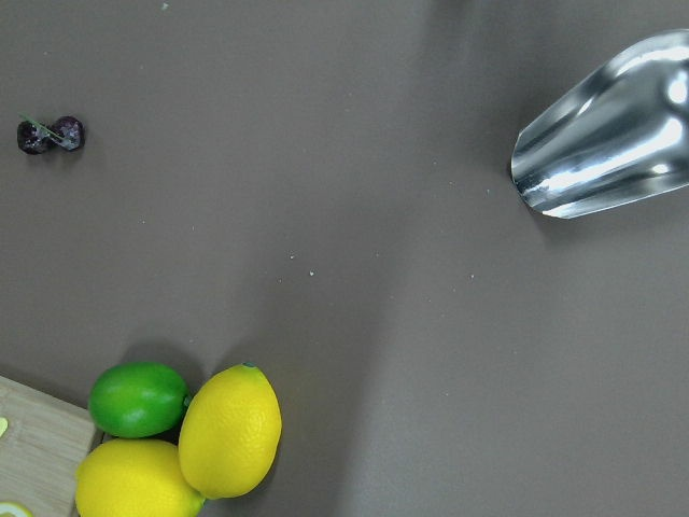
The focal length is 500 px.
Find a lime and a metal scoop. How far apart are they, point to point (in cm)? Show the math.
Lime: at (137, 399), depth ≈ 34.2 cm
Metal scoop: at (608, 145), depth ≈ 33.4 cm
Gap across the image ≈ 36.3 cm
Depth gap = 34.2 - 33.4 = 0.8 cm
Total distance = sqrt(gap across the image^2 + depth gap^2) = sqrt(36.3^2 + 0.8^2) = 36.3 cm
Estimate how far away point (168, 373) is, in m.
0.360
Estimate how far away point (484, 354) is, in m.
0.358
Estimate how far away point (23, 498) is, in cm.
38.0
